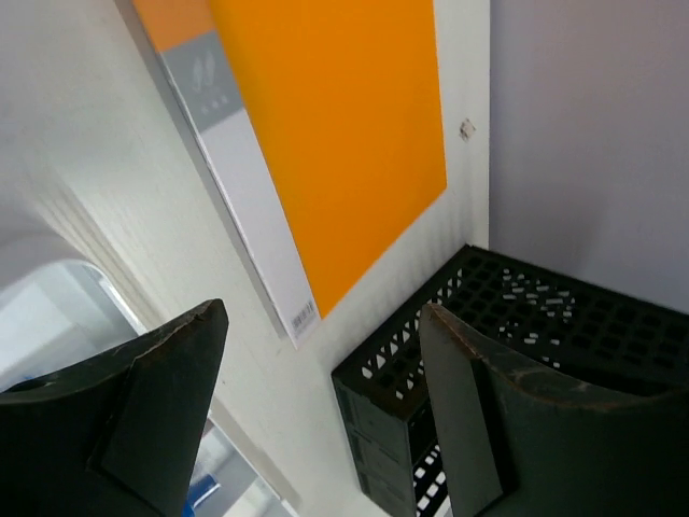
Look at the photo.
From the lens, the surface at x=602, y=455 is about 51mm away.
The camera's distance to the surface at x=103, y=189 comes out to 214mm.
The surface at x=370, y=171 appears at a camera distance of 357mm.
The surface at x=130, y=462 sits 83mm from the camera.
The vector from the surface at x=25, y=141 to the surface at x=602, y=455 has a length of 229mm.
